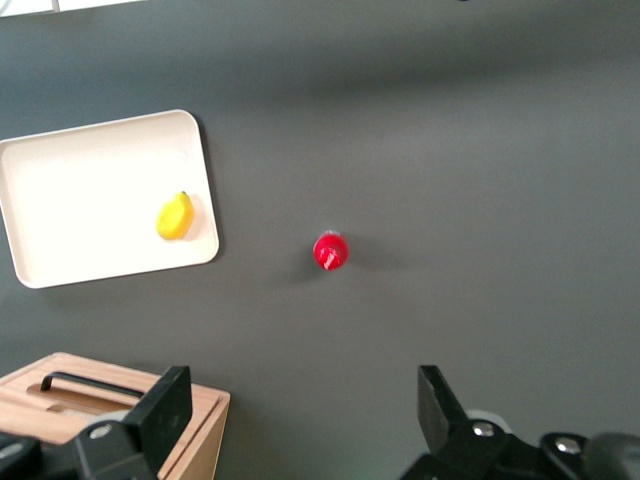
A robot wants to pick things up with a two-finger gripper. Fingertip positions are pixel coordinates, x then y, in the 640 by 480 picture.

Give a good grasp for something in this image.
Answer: [[324, 232], [337, 276]]

